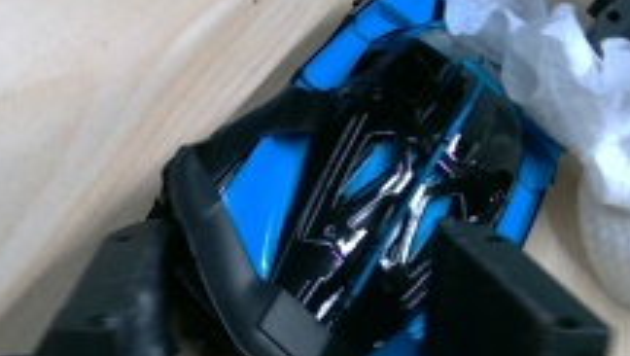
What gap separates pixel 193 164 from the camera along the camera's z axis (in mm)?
91

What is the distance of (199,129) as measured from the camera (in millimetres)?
145

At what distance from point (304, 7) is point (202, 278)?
12.1cm

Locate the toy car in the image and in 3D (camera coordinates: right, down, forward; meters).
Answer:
[377, 188], at (0.010, 0.002, 0.105)

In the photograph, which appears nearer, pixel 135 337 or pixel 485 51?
pixel 135 337

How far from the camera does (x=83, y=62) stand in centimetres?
13.8

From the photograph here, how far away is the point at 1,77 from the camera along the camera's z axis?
0.125 m

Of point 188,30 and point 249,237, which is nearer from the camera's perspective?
point 249,237

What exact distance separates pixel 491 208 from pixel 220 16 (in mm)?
88

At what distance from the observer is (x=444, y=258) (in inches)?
3.67

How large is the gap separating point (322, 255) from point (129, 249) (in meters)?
0.029

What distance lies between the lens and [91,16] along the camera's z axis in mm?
146

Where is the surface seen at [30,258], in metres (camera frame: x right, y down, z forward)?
(-0.051, 0.014, 0.108)

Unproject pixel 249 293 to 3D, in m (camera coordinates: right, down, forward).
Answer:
(-0.009, 0.016, 0.085)

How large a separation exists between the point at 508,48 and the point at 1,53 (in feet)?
0.363

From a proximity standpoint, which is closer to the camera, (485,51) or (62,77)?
(62,77)

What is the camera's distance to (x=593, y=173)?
0.532 ft

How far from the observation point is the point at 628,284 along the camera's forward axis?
18.0 centimetres
